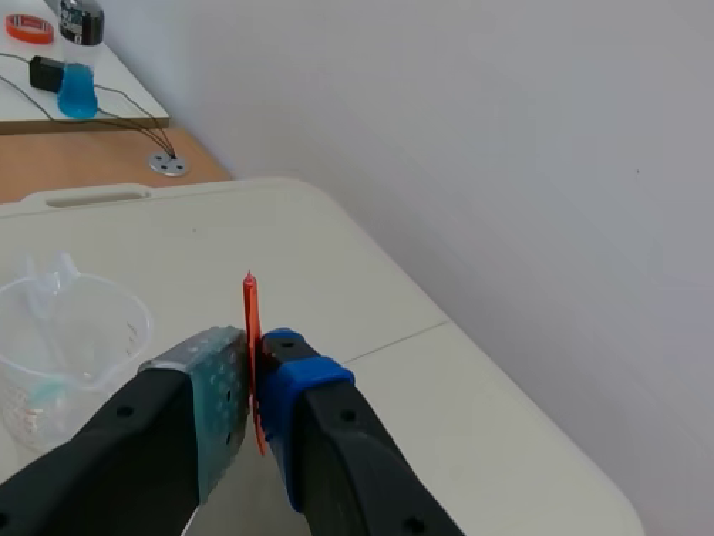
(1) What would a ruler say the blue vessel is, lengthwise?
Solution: approximately 93mm
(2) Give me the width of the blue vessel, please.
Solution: approximately 65mm
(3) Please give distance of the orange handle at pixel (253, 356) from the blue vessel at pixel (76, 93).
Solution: approximately 1051mm
